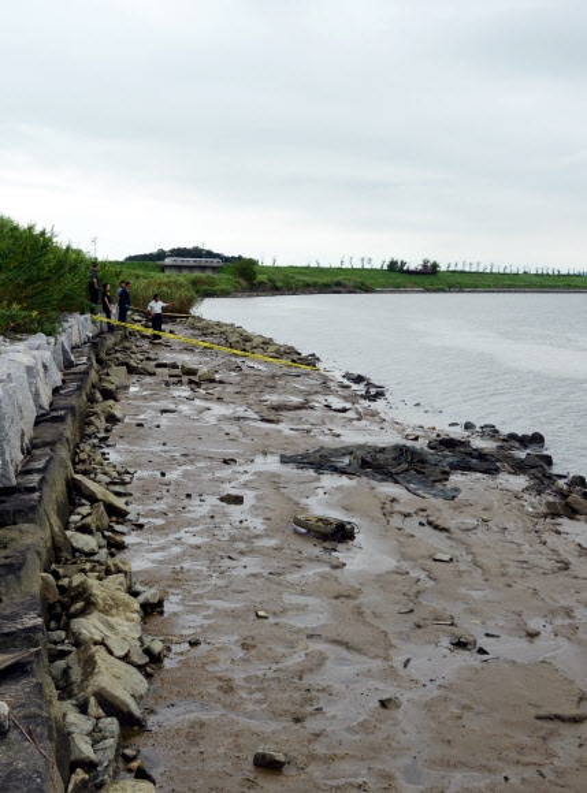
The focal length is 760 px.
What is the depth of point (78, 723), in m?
4.578
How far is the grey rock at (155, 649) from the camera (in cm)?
589.3
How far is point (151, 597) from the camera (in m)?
6.793
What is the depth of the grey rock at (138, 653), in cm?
572.7
